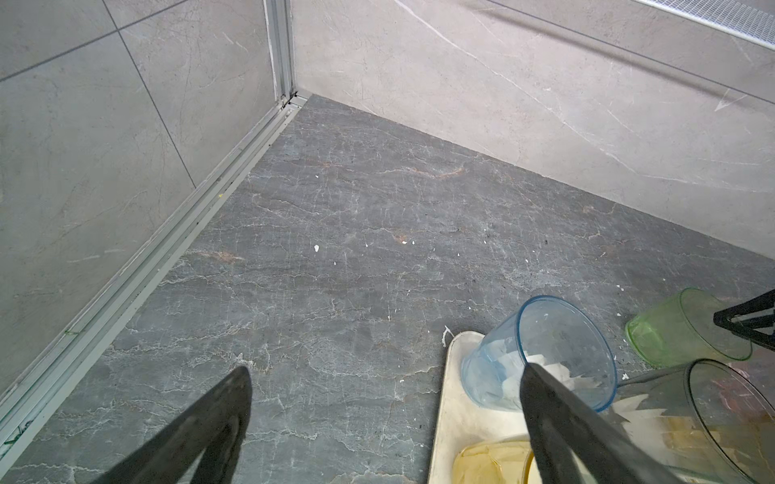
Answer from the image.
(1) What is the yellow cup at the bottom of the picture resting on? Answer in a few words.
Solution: A cream-coloured tray
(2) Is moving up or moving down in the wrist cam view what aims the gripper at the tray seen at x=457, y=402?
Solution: That's a move down.
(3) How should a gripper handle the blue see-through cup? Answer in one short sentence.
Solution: Grip it gently around its sides or by its rim so it doesn't crack or slip.
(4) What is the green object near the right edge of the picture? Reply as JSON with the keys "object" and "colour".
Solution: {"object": "cup", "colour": "green"}
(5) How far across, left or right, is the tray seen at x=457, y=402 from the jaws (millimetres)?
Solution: It comes to 82 mm to the right.
